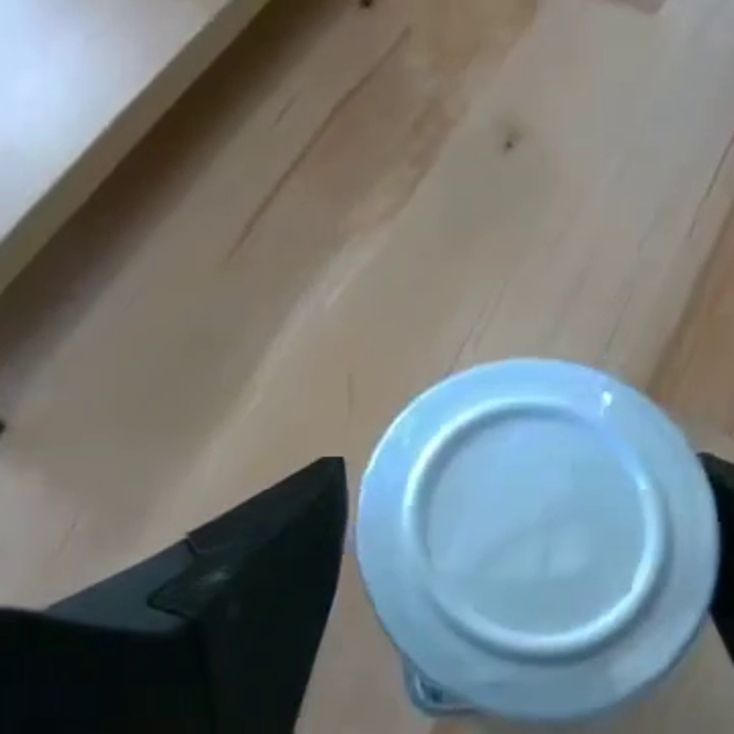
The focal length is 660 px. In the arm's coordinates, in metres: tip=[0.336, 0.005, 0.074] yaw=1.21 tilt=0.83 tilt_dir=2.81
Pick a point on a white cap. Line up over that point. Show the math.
White cap: at (537, 535)
Where the gripper would land: (505, 488)
Offset right in the picture ≈ 0.002 m
Offset up in the picture ≈ -0.013 m
Picture right, in the arm's axes = (cos(yaw), sin(yaw)) = (cos(1.21), sin(1.21)) = (0.353, 0.936)
Picture up, in the arm's axes = (-sin(yaw), cos(yaw)) = (-0.936, 0.353)
Move = offset right × picture right + offset up × picture up = 0.002 × (0.353, 0.936) + (-0.013) × (-0.936, 0.353) = (0.013, -0.003) m
Goal = tip + move = (0.336, 0.005) + (0.013, -0.003) = (0.349, 0.002) m
Length of the move = √(0.013² + (-0.003)²) = 0.013 m
Lined up before moving (within 0.02 m)? 0.013 < 0.02, so yes
